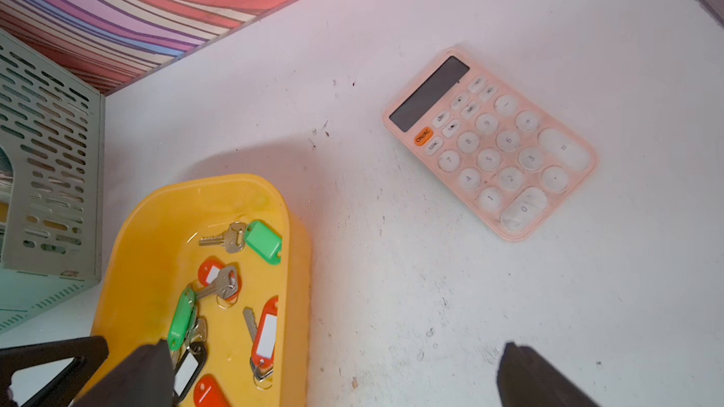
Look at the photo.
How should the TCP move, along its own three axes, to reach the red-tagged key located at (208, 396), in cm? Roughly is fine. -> In the end effector's own frame, reaching the red-tagged key located at (208, 396) takes a move of 11 cm to the left, 19 cm down and 11 cm forward.
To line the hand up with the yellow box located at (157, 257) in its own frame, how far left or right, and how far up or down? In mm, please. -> Aligning the claw with the yellow box located at (157, 257) in gripper coordinates takes 175 mm to the left and 126 mm down.
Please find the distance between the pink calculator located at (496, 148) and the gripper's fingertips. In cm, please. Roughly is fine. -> 22 cm in a straight line.
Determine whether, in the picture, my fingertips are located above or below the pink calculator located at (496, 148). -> In the picture, the fingertips are below the pink calculator located at (496, 148).
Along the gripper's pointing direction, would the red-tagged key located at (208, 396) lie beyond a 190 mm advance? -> Nope
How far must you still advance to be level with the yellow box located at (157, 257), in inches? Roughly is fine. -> That'd be 8 in.
